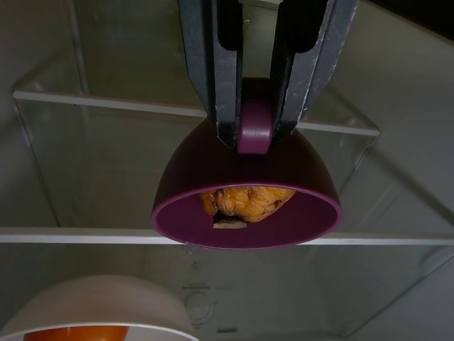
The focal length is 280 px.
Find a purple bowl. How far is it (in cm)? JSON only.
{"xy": [245, 170], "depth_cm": 10.8}
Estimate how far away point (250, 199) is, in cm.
15.8
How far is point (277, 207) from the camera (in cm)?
16.5
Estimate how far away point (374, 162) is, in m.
0.388
